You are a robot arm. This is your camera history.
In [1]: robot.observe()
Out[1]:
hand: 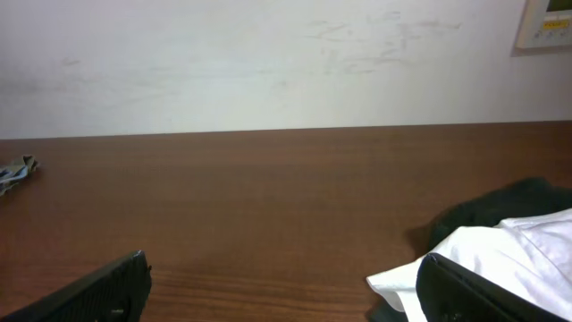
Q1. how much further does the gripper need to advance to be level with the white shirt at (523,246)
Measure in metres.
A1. 0.134

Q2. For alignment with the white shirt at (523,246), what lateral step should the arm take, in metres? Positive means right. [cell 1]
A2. +0.217

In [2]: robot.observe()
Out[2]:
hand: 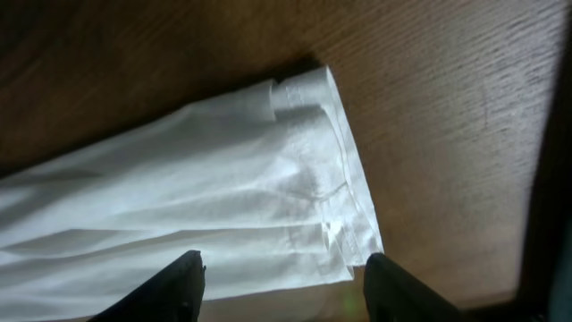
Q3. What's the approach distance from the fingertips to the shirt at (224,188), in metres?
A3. 0.064

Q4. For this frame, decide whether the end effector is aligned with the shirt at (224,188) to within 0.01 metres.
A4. Nope

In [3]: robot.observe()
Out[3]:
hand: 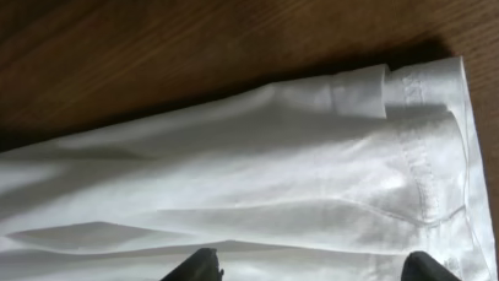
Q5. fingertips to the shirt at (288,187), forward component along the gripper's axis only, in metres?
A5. 0.068

